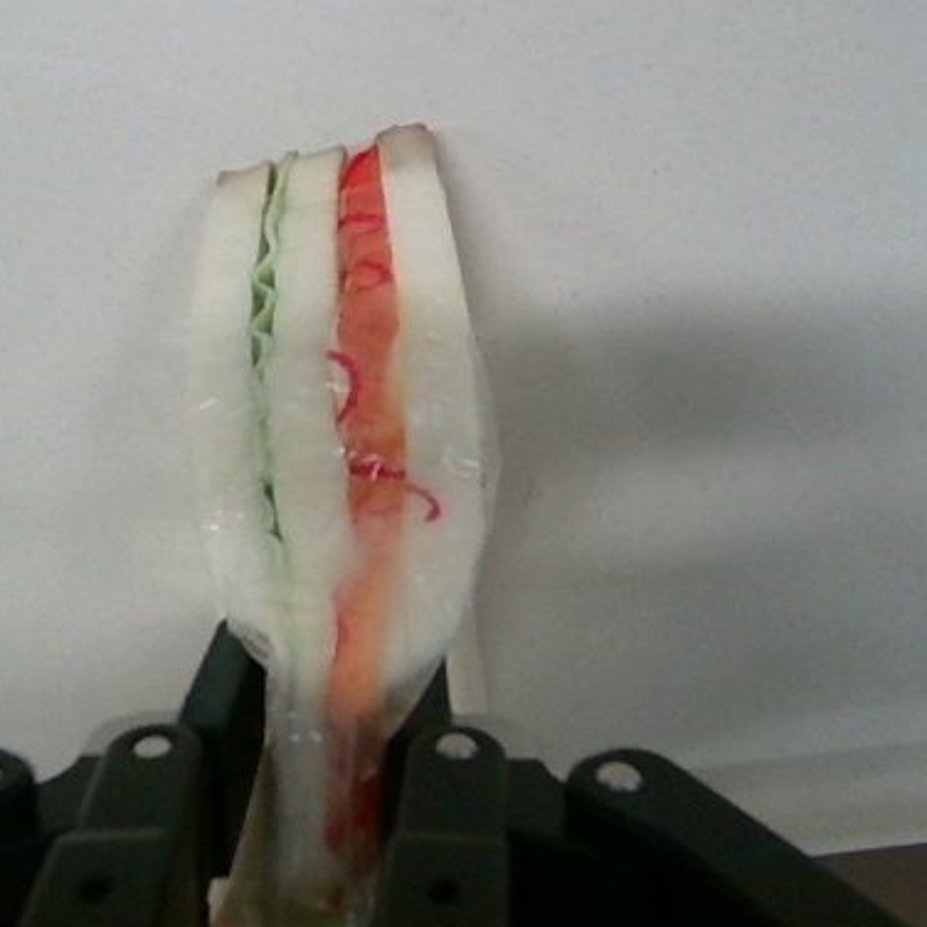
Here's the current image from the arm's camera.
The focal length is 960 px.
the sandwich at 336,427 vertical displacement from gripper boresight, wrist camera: 4.4 cm up
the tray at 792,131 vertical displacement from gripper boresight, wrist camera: 9.4 cm up
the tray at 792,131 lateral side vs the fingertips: right
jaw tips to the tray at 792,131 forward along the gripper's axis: 5.3 cm
